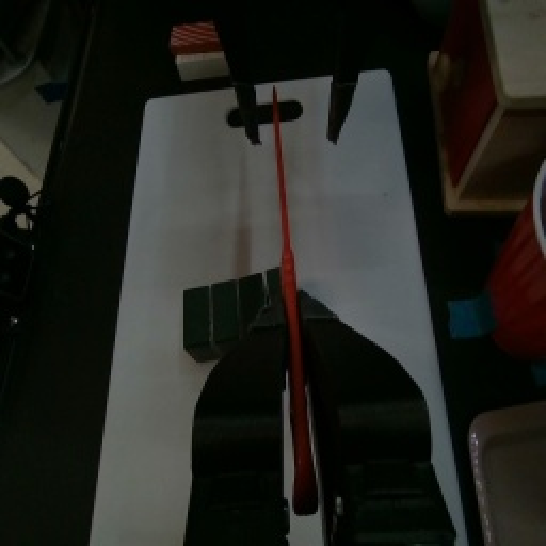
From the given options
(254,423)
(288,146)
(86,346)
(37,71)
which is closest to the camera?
(254,423)

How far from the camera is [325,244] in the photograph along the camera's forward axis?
1.013 ft

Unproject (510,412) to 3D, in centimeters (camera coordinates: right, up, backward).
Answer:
(17.3, -7.6, -24.2)

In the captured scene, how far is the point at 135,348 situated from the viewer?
294 millimetres

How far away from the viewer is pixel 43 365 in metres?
0.298

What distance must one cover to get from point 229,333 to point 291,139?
0.181m

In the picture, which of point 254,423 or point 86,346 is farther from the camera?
point 86,346

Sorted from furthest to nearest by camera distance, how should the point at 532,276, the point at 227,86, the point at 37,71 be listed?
the point at 37,71
the point at 227,86
the point at 532,276

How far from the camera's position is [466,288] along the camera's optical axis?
0.282 meters

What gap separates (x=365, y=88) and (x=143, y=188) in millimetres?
254

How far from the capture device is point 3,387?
0.295 m

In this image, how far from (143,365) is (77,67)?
1.079ft

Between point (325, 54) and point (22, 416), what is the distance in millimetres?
411

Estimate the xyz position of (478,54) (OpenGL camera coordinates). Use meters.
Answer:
(0.157, 0.127, -0.255)

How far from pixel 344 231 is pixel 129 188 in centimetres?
22.8

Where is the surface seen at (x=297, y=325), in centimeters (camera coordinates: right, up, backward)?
(0.8, -1.3, -11.6)

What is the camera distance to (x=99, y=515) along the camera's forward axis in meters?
0.253

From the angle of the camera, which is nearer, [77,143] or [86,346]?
[86,346]

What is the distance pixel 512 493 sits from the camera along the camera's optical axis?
231mm

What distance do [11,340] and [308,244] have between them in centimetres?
28.6

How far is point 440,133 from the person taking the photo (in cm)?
32.6

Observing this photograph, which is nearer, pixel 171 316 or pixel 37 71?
pixel 171 316

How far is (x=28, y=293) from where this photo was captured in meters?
0.320
